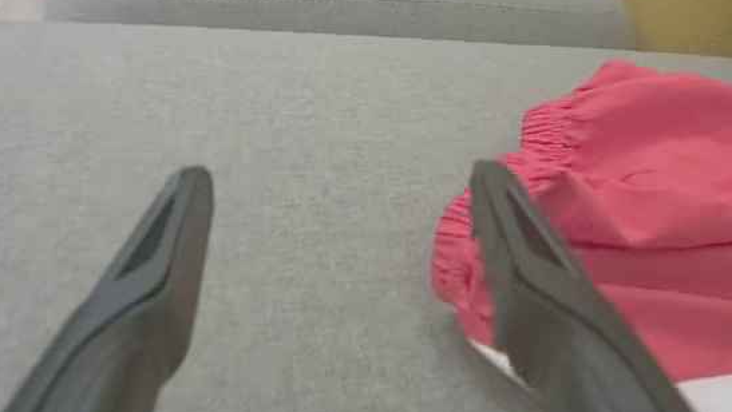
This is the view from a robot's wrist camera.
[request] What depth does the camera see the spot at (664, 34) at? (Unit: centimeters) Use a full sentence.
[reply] Seen from the camera, the spot at (664, 34) lies at a depth of 68.4 cm.
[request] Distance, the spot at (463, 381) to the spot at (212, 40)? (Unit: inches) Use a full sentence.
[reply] Taking depth into account, the spot at (463, 381) and the spot at (212, 40) are 9.8 in apart.
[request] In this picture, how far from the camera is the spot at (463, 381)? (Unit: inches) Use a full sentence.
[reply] In this image, the depth of the spot at (463, 381) is roughly 8.6 in.
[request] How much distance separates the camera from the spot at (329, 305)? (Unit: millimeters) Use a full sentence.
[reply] The estimated depth of the spot at (329, 305) from the camera is 230 mm.
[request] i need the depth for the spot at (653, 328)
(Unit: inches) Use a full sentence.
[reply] Relative to the camera, the spot at (653, 328) sits at a depth of 8.8 in.
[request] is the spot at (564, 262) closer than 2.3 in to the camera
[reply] no
